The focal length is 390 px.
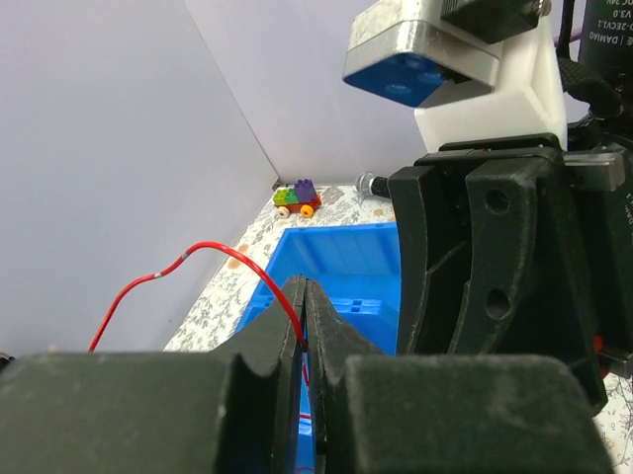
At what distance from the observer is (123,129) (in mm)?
680

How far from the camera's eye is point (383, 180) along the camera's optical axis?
0.784 meters

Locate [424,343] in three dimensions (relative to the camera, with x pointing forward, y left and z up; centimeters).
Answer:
(15.0, -4.5, -4.0)

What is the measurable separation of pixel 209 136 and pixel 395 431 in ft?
2.854

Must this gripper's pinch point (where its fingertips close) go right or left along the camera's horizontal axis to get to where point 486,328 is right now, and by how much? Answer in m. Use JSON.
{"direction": "right", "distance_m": 0.059}

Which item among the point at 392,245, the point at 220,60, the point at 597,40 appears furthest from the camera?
the point at 220,60

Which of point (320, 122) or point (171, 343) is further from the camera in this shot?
point (320, 122)

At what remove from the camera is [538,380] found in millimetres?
32

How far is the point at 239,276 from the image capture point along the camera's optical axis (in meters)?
0.808

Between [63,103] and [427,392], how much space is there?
0.726 metres

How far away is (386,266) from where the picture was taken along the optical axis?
25.04 inches

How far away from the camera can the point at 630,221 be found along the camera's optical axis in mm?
124

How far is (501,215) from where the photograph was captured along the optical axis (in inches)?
4.59

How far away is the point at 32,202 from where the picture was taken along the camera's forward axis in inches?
22.50

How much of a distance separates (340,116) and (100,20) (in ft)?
1.507

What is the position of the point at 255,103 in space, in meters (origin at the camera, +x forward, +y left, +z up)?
(0.879, 0.120, 0.313)

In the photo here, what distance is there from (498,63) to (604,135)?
6.9 centimetres

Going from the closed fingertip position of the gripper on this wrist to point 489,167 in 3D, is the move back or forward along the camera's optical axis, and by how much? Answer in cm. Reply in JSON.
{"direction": "back", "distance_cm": 2.7}

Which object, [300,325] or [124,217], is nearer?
[300,325]

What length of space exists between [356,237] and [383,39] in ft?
1.627

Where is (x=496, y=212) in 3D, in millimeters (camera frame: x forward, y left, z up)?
(118, -57, 9)

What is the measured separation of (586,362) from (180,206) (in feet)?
2.471

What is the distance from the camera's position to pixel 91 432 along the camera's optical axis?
0.098 feet

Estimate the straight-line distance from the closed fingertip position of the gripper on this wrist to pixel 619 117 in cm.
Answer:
14.5

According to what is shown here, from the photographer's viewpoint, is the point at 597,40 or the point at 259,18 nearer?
the point at 597,40

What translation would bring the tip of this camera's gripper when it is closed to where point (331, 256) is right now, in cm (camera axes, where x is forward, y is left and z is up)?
(51.8, -4.1, -0.9)

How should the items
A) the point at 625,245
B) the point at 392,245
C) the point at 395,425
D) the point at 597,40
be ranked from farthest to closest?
the point at 392,245, the point at 597,40, the point at 625,245, the point at 395,425
